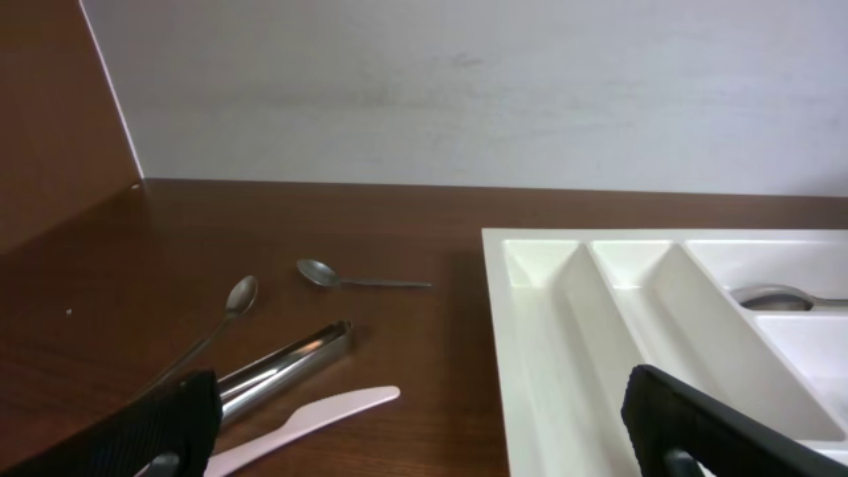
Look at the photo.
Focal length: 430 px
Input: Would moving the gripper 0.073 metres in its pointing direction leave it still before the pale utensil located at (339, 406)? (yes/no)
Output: Yes
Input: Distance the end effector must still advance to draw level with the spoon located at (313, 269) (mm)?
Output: Roughly 295 millimetres.
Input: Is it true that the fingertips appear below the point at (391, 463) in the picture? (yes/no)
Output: No.
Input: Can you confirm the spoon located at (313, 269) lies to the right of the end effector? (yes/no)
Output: No
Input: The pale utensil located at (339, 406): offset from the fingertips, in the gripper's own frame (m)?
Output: Shift 0.058 metres to the left, 0.161 metres down and 0.144 metres forward.
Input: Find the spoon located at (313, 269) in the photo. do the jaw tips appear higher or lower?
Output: The jaw tips are lower in the photo.
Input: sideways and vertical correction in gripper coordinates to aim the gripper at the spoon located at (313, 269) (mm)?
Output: The alignment correction needed for the spoon located at (313, 269) in the gripper's own frame is 110 millimetres to the left and 140 millimetres down.
